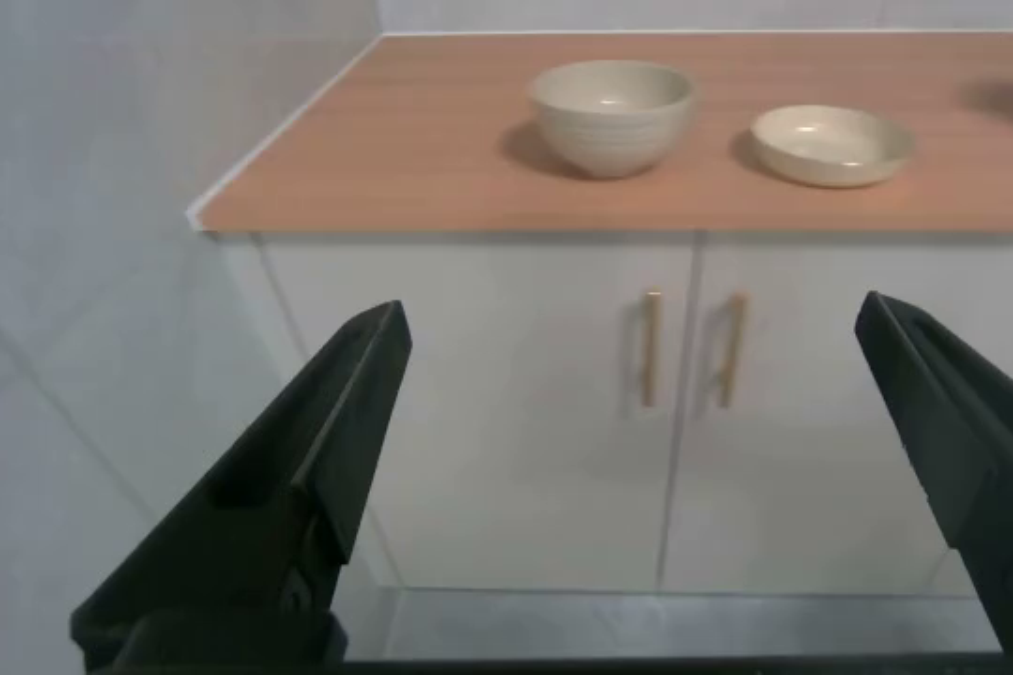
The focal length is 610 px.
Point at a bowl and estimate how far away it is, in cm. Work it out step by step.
Position in the image: (612, 115)
Edge pixels: (537, 120), (687, 120)
Apparent span = 687 - 537 = 150 px
Actual span ≈ 12.3 cm
Distance = focal length · actual span / apparent span = 610 · 12.3 / 150 = 50.0 cm
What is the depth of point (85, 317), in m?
0.41
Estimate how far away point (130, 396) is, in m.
0.45
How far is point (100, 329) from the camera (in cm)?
41.8
